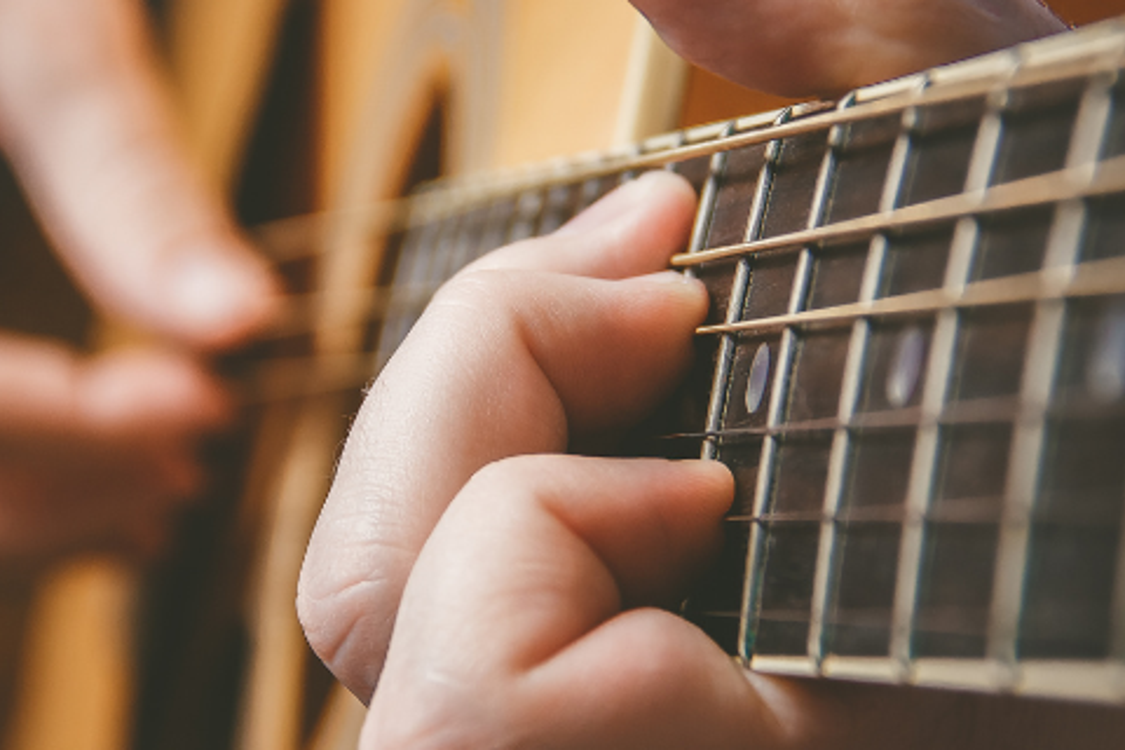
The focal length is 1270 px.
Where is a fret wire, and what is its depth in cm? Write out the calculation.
Pixel: (844, 413)
Opposite edges: (816, 666), (849, 94)
Span in pixels = √((849 − 816)² + (666 − 94)²) = 573 px
True span ≈ 5.1 cm
Distance from the camera = focal length × true span / span in pixels = 1270 × 5.1 / 573 = 11.3 cm
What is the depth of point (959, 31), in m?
0.134
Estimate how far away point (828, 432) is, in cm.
11.6
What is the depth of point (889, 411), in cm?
11.0
